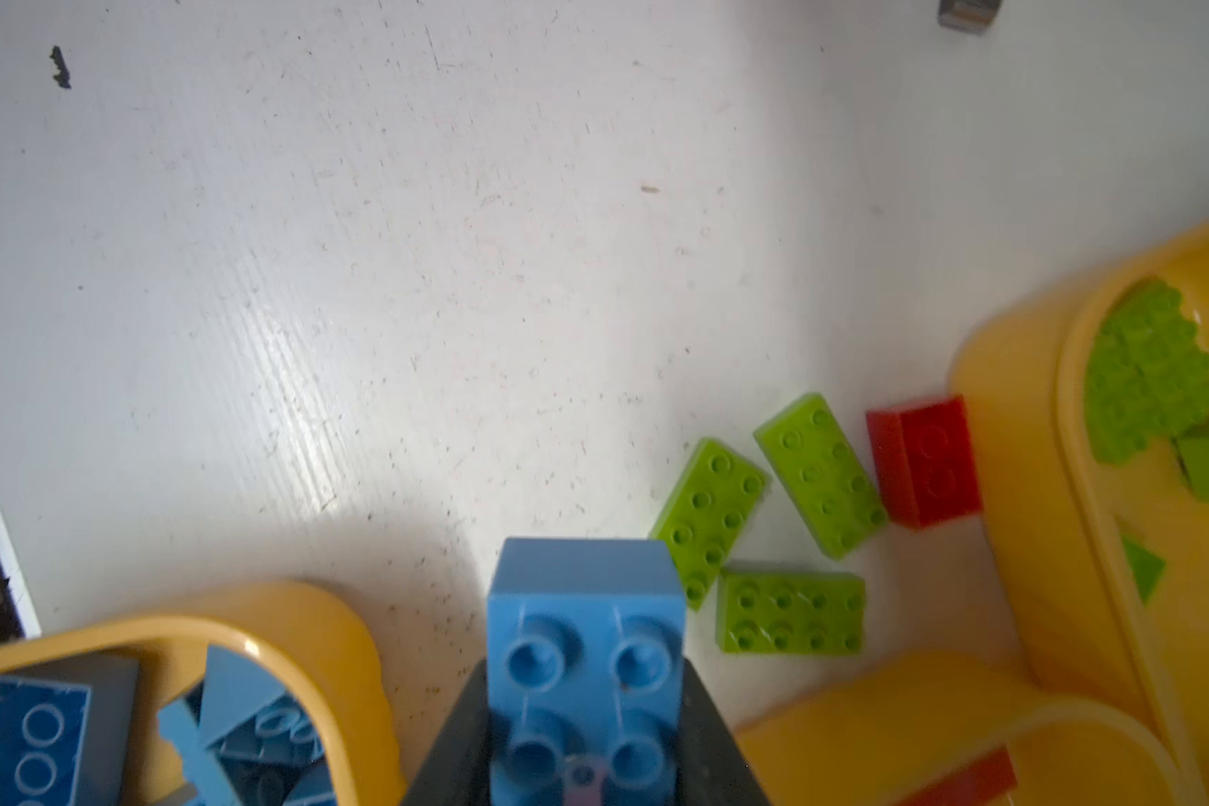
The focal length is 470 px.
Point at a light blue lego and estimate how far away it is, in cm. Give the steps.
Pixel: (587, 607)
Opposite edges: (488, 688), (681, 688)
Size in the image = 681 - 488 = 193 px
True size: about 3.0 cm
Depth = focal length * true size / size in the image = 470 * 3.0 / 193 = 7.3 cm
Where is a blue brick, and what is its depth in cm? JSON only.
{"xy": [242, 790], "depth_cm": 16.0}
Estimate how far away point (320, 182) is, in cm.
19.5
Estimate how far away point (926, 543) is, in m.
0.22
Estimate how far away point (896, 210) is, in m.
0.22
